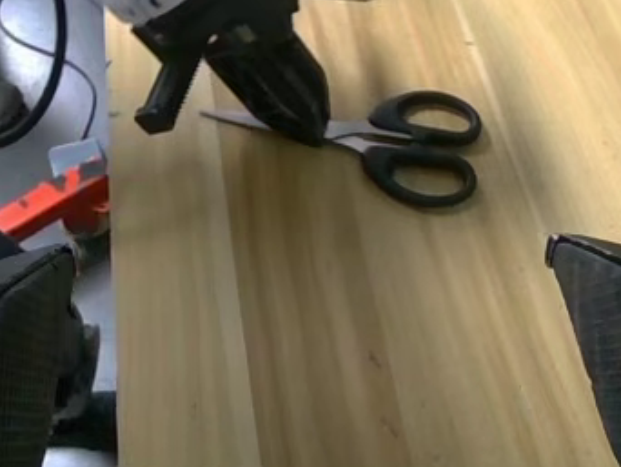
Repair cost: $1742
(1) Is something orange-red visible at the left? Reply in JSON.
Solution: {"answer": "yes"}
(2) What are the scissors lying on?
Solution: The scissors are on a wooden surface.
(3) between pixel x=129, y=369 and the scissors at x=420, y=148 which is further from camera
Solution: The scissors at x=420, y=148
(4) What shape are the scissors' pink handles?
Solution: They're black loops, not pink.
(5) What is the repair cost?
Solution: $1742
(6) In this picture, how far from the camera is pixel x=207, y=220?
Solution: 32.2 cm
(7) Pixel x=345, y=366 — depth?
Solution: 29.5 cm
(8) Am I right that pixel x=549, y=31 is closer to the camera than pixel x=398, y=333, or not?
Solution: No
